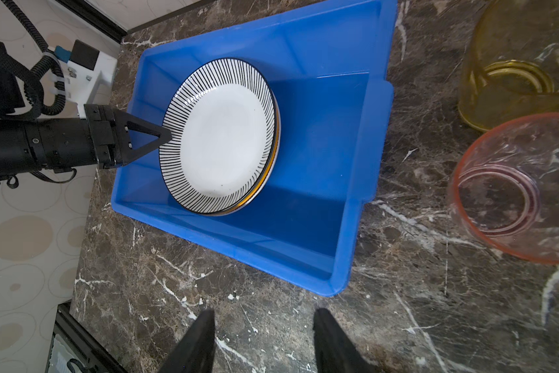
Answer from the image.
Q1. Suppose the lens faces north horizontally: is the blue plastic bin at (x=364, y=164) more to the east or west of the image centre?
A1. east

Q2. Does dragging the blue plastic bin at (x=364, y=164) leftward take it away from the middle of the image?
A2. no

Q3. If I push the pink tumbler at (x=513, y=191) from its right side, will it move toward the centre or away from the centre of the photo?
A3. toward the centre

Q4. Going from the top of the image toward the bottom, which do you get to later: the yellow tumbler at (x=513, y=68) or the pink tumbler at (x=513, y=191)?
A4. the pink tumbler

